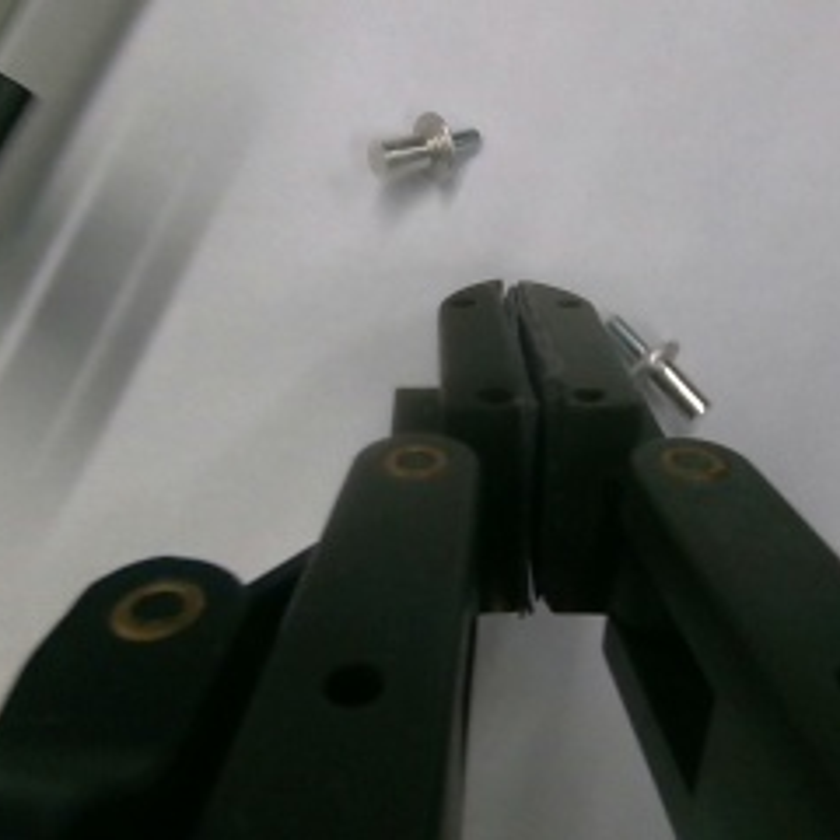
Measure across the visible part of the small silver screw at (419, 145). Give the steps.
True size ≈ 1.6 cm
Endpoints: (372, 145), (481, 145)
Apparent size = 481 - 372 = 109 px
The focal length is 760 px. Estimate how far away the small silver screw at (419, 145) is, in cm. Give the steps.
Distance from the camera = focal length · true size / apparent size = 760 · 1.6 / 109 = 11.2 cm
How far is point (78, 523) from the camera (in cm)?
10.6
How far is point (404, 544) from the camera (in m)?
0.067
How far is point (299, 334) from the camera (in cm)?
10.9
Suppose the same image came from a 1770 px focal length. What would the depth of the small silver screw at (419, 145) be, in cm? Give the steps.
Distance from the camera = focal length · true size / apparent size = 1770 · 1.6 / 109 = 26.0 cm
